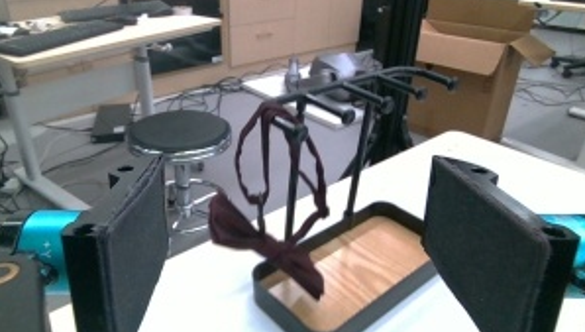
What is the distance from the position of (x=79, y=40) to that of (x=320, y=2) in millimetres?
2335

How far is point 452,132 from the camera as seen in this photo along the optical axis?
2.630ft

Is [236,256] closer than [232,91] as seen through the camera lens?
Yes

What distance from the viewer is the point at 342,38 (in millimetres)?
3590

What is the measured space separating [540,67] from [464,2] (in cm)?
168.5

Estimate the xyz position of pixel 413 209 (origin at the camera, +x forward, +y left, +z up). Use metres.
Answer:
(0.550, -0.150, -0.054)

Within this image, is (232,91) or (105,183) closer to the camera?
(105,183)

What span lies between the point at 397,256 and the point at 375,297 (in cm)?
6.5

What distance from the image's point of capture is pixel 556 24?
481.9cm

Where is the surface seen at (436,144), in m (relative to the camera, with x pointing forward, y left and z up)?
(0.747, -0.243, 0.037)

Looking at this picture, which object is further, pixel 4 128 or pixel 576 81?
pixel 576 81

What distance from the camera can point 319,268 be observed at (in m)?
0.429

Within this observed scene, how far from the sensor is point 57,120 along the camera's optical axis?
2.302 m

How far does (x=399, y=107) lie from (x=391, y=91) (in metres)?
0.064

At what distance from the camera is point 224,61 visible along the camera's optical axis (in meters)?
2.914

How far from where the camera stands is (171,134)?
1.227 metres

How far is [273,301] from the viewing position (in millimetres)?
366

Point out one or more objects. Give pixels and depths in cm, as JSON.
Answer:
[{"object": "tray", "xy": [350, 317], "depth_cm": 35.0}]
